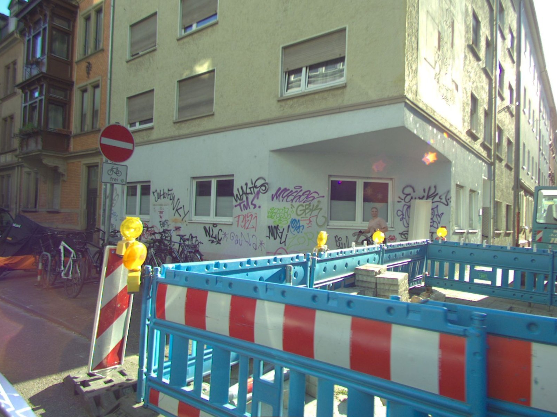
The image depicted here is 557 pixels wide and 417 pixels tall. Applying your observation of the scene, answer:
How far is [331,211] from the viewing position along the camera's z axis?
933cm

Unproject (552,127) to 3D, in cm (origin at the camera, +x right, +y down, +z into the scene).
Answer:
(3353, -966, 4326)

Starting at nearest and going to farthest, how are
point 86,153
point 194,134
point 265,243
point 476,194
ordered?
1. point 265,243
2. point 194,134
3. point 476,194
4. point 86,153

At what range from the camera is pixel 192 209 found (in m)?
10.8

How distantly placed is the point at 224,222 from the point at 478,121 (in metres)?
9.44

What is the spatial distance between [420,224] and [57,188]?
16.1 meters

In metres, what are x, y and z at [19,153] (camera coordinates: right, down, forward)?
(-14.33, -2.95, 18.85)

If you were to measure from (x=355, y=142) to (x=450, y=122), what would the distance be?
123 inches

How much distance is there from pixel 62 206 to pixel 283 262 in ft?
40.1

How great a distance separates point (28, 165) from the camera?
1618 cm

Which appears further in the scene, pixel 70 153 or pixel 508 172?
pixel 508 172

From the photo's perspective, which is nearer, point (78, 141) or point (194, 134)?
point (194, 134)

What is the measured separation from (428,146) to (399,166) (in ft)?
3.67

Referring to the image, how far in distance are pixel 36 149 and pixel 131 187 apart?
5.52 metres

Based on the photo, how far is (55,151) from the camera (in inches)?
597

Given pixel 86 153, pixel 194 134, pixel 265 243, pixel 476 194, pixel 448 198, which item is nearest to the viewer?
pixel 265 243

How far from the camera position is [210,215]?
10.4 meters

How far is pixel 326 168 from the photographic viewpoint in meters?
9.17

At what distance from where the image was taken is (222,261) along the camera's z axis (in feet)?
32.0

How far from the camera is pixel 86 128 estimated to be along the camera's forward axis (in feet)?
48.1

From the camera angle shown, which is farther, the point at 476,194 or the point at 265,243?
the point at 476,194

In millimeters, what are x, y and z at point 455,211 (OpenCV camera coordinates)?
(4929, 73, 9788)

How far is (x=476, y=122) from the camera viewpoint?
483 inches
